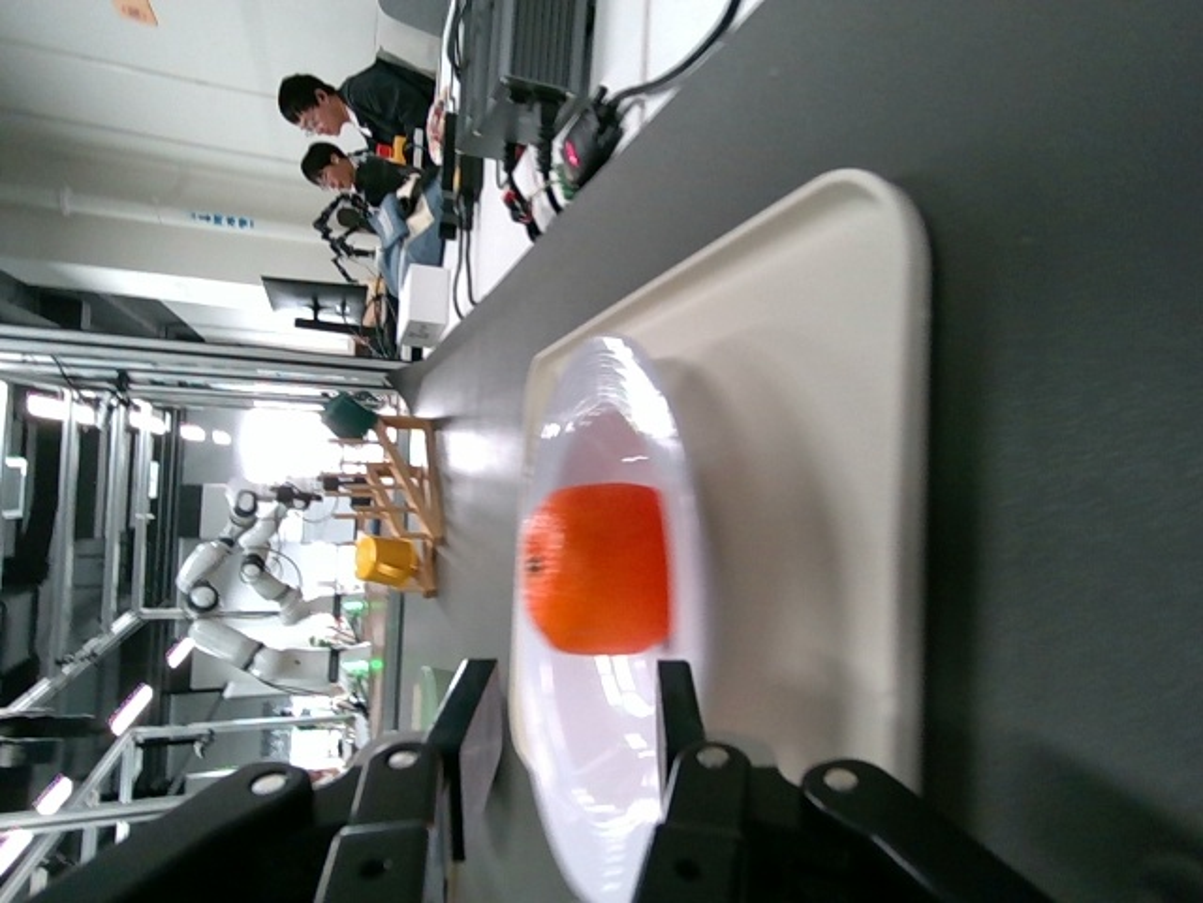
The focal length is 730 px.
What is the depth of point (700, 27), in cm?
33.3
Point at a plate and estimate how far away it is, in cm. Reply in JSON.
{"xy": [583, 710], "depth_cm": 35.4}
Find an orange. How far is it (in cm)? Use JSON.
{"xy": [594, 559], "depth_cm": 25.9}
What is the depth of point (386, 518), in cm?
119.1
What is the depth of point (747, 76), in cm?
26.8
